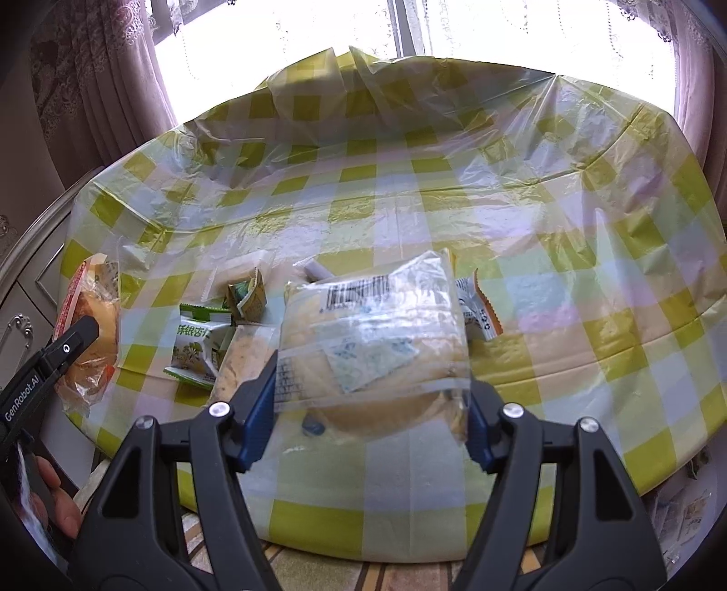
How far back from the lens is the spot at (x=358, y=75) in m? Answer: The depth at the spot at (x=358, y=75) is 0.42m.
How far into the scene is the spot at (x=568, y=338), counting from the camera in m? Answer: The camera sees the spot at (x=568, y=338) at a depth of 0.17m.
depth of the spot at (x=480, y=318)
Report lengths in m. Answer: Seen from the camera, the spot at (x=480, y=318) lies at a depth of 0.18m.
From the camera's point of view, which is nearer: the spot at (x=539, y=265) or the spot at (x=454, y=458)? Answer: Between the spot at (x=539, y=265) and the spot at (x=454, y=458), the one more in the foreground is the spot at (x=454, y=458).
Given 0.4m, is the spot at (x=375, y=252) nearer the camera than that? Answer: yes
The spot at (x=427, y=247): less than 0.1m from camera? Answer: no
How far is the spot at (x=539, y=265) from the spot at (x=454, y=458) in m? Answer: In the real scene, the spot at (x=539, y=265) and the spot at (x=454, y=458) are separated by 0.18m, point to point.
